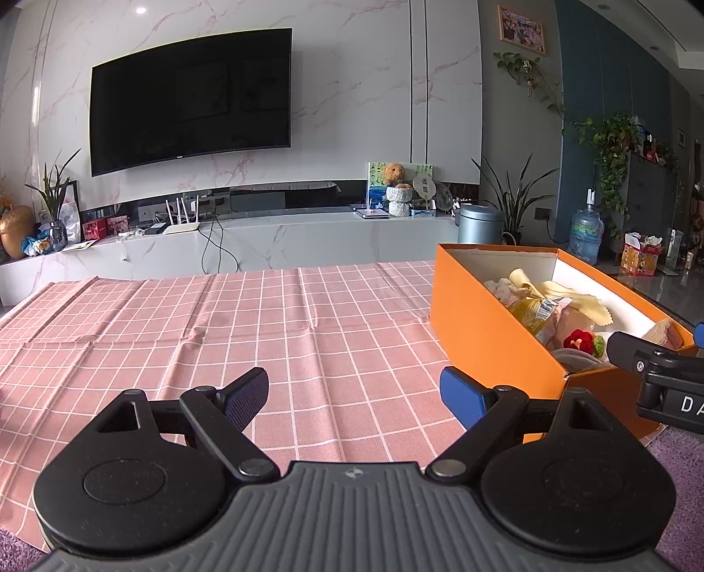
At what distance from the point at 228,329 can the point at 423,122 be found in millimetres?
1742

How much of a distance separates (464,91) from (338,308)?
1846 mm

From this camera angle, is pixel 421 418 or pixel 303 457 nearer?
pixel 303 457

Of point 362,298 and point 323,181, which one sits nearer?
point 362,298

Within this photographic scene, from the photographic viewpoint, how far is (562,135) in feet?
6.053

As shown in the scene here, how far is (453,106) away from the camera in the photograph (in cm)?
167.9

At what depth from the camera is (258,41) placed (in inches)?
50.01

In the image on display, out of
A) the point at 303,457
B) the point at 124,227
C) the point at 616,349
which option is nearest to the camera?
the point at 616,349

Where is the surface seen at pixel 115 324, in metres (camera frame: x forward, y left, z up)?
(0.425, 0.382, -0.048)

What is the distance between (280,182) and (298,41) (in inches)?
33.06

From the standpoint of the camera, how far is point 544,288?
1.206 feet

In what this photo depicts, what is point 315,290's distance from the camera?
1.802 ft

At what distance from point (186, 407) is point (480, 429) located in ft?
0.254

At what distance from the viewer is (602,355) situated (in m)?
0.256

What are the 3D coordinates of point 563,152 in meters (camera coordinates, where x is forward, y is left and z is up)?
(1.894, -1.542, 1.039)

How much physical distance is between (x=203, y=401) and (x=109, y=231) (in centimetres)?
211.4

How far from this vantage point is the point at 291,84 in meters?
1.495

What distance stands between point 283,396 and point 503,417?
265mm

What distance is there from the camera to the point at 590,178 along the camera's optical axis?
1999mm

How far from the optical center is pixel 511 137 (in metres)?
1.820

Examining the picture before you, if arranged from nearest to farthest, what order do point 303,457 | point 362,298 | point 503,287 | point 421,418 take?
1. point 303,457
2. point 421,418
3. point 503,287
4. point 362,298

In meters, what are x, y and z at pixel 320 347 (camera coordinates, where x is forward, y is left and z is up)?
(0.390, 0.040, -0.064)

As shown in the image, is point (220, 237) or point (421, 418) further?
point (220, 237)
